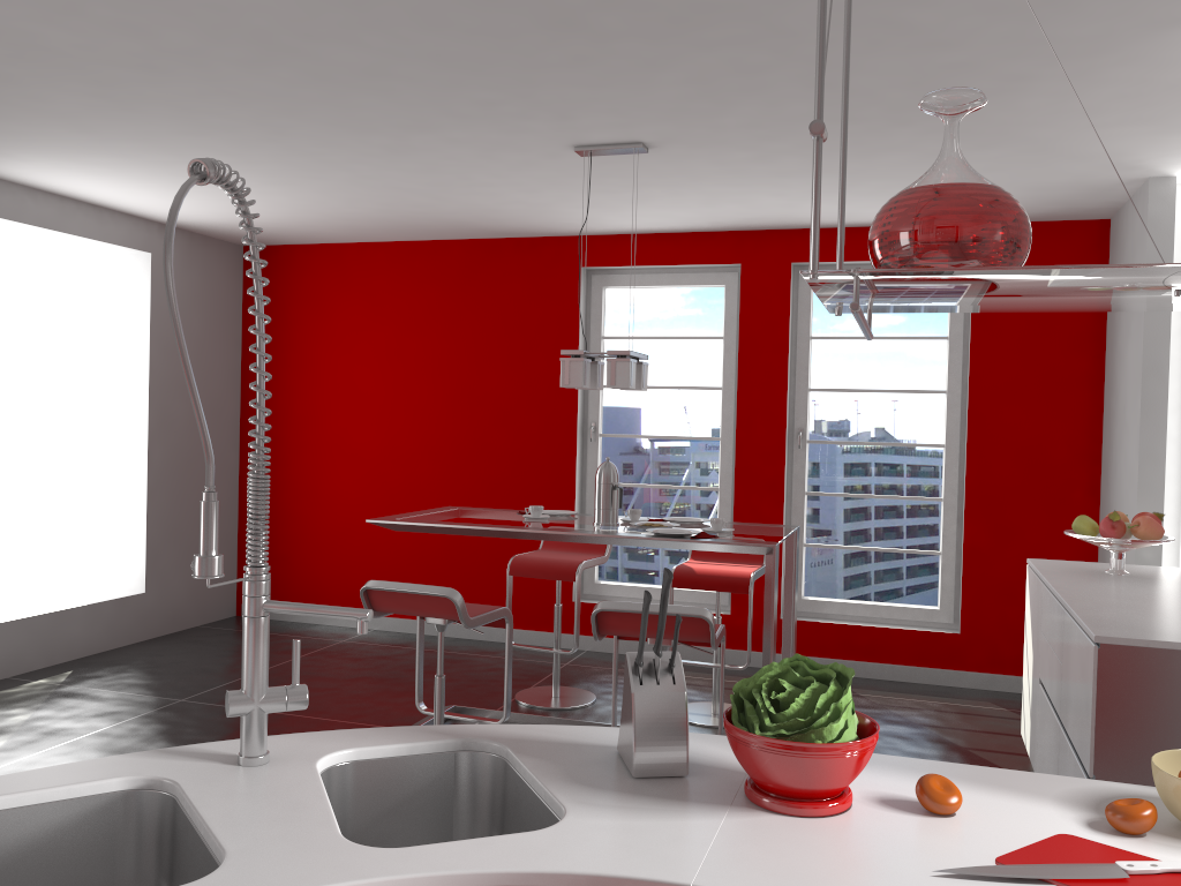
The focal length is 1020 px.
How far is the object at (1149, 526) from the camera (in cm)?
411.8
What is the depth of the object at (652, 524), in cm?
426.7
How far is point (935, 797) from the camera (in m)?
1.467
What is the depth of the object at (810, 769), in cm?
152.8
